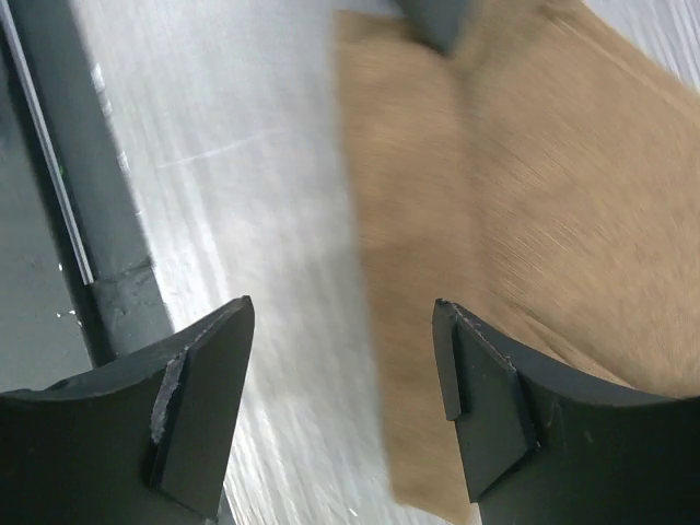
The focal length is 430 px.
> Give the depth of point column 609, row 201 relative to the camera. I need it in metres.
0.211 metres
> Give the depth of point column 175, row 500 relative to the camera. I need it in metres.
0.087 metres
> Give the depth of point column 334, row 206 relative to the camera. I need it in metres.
0.206 metres
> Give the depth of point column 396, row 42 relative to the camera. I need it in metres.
0.199 metres
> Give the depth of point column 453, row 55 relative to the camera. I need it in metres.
0.204 metres
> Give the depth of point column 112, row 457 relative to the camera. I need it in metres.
0.064 metres
